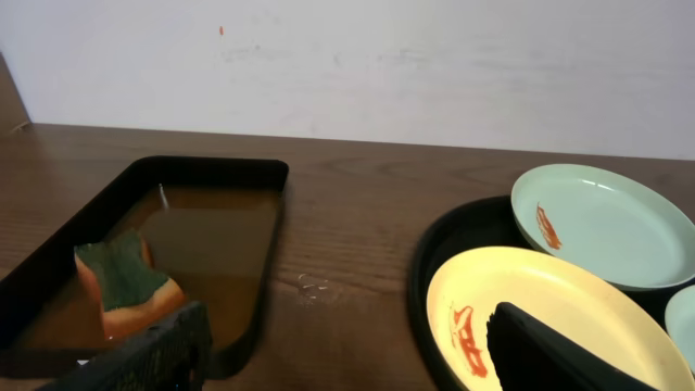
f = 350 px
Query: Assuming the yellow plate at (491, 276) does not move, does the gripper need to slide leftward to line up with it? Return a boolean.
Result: false
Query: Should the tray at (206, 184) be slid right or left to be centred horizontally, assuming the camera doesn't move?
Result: right
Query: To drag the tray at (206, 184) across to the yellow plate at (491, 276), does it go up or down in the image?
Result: down
